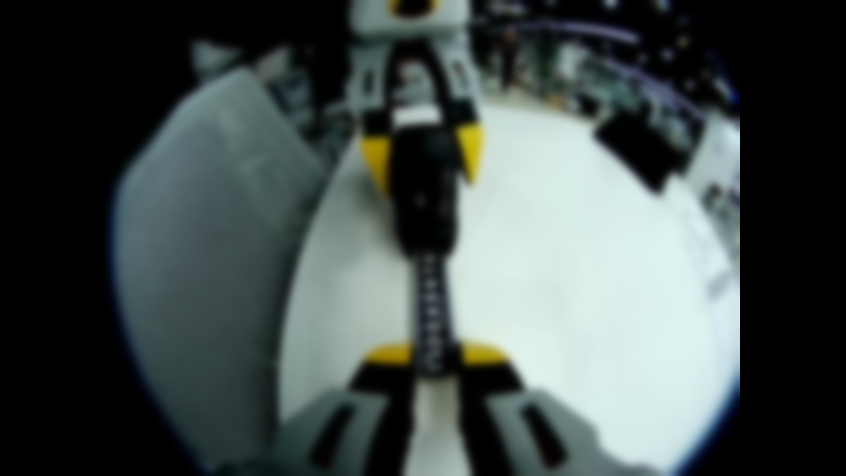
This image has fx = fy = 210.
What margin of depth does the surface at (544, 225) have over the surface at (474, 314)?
Estimated 0.047 metres.
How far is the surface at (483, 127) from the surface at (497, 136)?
They're about 0.042 metres apart.
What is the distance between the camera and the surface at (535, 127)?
0.346 metres.
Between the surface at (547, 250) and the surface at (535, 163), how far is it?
Just about 0.155 metres.
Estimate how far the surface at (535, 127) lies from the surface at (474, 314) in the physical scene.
0.401 metres
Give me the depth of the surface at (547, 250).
About 0.166 metres.
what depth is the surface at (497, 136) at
Estimated at 0.304 metres.
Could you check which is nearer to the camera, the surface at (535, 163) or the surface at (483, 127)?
The closer one is the surface at (535, 163).
